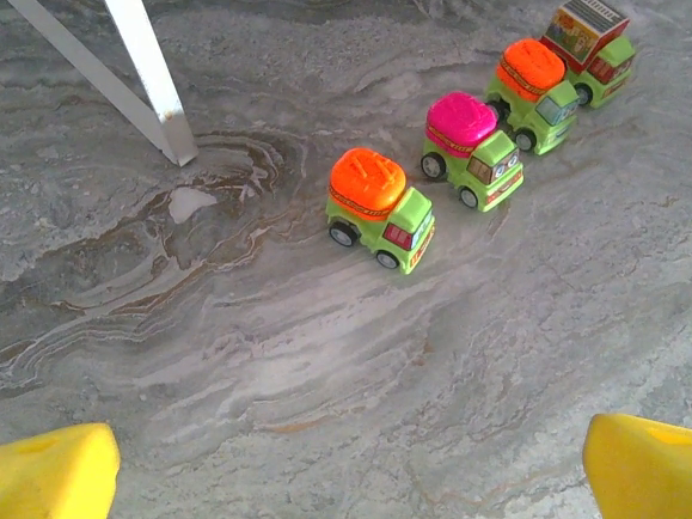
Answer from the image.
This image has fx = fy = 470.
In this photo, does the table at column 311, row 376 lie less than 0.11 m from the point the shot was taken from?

no

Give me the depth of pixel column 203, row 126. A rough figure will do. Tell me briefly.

Looks like 0.24 m.

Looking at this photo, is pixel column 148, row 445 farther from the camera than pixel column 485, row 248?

no

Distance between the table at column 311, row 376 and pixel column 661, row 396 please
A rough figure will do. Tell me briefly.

About 0.15 m.

